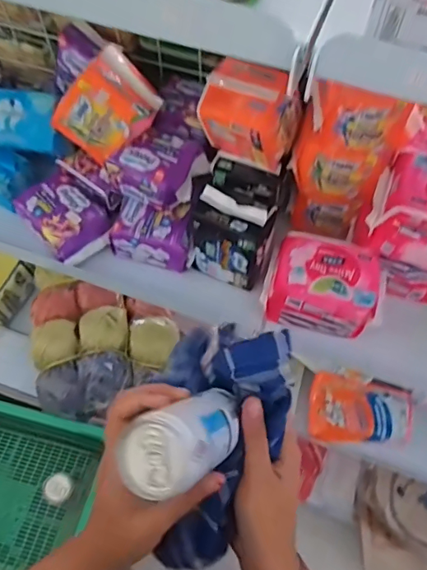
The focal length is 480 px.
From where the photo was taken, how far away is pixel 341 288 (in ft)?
1.835

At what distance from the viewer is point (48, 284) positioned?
942mm

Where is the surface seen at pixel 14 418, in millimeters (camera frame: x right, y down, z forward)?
(-398, 269, 965)

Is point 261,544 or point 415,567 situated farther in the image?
point 415,567

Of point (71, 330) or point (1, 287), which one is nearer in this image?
point (71, 330)

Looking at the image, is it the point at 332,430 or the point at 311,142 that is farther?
the point at 332,430

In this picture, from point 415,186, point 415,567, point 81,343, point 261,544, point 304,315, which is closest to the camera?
point 261,544

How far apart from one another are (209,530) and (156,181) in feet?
1.362

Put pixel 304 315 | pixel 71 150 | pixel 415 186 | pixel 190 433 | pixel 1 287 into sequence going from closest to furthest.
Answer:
pixel 190 433 → pixel 415 186 → pixel 304 315 → pixel 71 150 → pixel 1 287

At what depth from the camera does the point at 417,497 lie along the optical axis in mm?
1086

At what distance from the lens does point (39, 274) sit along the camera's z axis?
3.065 ft

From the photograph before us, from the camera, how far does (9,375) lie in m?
1.114

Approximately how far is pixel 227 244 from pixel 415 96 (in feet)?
1.013

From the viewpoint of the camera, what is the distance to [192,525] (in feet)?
1.093

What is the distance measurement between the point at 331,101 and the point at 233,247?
19.4 centimetres

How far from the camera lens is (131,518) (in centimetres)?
31.8

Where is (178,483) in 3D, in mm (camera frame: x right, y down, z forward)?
(-21, 120, 284)

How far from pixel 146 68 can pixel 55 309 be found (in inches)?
17.58

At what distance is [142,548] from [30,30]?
0.749 m

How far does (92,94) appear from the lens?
23.46 inches

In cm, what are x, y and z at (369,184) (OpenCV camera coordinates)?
(19.6, -12.5, 59.8)

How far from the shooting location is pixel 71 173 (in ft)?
2.246

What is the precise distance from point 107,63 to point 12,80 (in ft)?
0.961
